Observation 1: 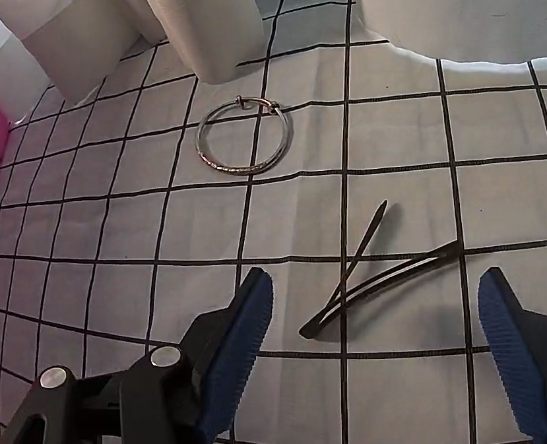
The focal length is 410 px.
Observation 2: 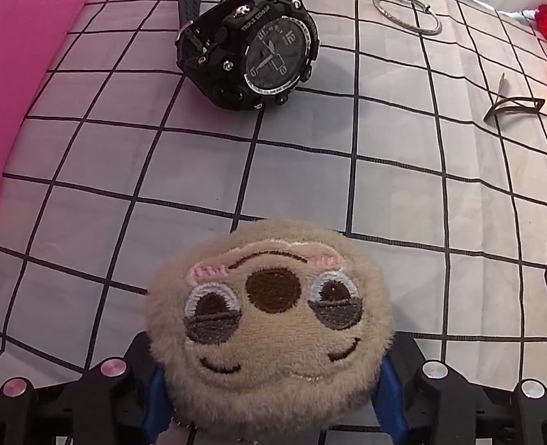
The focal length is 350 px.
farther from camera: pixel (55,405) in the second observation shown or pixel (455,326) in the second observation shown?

Pixel (455,326) in the second observation shown.

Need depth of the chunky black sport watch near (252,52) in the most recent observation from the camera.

13.3 cm.

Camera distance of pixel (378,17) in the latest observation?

20.7 cm.

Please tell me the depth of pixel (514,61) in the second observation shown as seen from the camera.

20.6 cm.

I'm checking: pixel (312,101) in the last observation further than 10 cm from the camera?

Yes.

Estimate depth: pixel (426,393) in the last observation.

7.3 cm.

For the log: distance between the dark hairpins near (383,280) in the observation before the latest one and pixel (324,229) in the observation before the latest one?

3.3 cm.

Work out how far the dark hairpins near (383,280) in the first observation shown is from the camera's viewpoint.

14.7 cm.

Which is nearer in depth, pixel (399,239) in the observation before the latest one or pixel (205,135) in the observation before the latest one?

Pixel (399,239) in the observation before the latest one.

